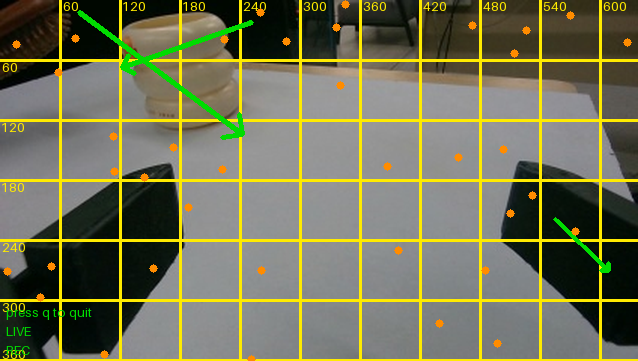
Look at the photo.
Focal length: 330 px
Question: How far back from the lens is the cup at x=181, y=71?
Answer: 30.9cm

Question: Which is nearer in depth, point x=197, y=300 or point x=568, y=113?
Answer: Point x=197, y=300

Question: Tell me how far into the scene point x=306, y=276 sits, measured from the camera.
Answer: 17.4cm

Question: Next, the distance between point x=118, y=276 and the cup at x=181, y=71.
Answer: 28.8cm

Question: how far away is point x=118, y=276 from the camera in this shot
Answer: 6.5cm

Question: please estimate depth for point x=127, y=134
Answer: 35.2cm

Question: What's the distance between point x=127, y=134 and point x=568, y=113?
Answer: 44.1cm

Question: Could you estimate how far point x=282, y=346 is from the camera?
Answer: 14.3cm

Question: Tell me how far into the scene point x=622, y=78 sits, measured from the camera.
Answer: 115.0cm

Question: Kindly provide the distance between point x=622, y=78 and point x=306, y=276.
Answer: 151.6cm

